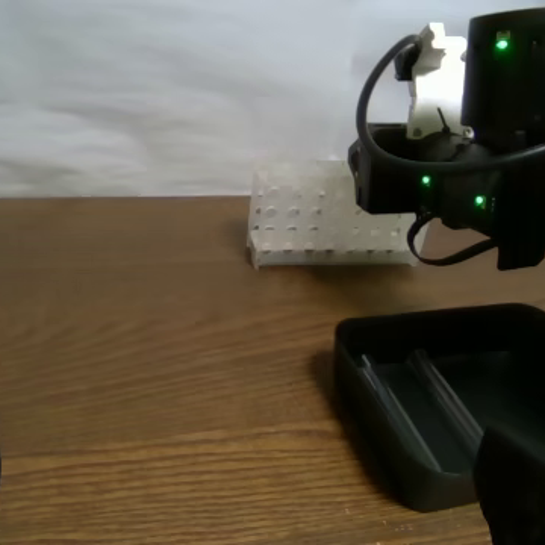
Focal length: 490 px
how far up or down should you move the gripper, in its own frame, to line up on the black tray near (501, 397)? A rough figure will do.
down 17 cm
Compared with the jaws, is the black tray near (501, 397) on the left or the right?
right
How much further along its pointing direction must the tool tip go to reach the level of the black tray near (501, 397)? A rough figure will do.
22 cm
